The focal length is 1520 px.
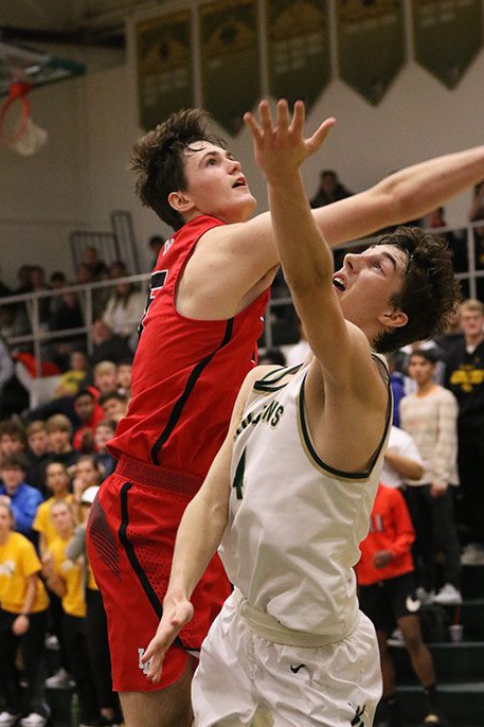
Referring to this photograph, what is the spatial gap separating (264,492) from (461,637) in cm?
668

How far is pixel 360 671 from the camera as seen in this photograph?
12.1 feet

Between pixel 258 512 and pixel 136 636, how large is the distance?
0.64 m

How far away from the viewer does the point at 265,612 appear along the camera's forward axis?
3690 mm

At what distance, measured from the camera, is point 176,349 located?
163 inches

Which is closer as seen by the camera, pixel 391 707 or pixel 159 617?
pixel 159 617

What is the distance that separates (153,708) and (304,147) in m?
1.67

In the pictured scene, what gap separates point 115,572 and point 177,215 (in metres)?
1.06

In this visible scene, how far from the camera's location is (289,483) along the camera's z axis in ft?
12.0

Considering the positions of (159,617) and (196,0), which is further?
(196,0)

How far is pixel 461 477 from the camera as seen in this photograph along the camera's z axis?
10885mm

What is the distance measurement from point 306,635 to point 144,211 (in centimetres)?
1849

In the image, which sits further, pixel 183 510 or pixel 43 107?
pixel 43 107

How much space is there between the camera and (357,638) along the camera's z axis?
373 centimetres

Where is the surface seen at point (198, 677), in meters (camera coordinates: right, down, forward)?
(-0.11, 0.79, 3.80)

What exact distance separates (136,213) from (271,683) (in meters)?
18.7

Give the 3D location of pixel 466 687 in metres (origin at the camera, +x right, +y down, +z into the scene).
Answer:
(1.38, 1.99, 9.35)

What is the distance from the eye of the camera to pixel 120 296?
18.0 metres

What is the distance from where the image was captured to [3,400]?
57.6 feet

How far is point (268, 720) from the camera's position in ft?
12.4

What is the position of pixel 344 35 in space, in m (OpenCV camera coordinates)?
(1.32, -4.20, 19.64)

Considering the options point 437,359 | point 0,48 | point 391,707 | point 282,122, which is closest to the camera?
point 282,122

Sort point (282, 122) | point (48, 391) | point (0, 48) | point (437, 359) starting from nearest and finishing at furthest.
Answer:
point (282, 122) → point (437, 359) → point (0, 48) → point (48, 391)
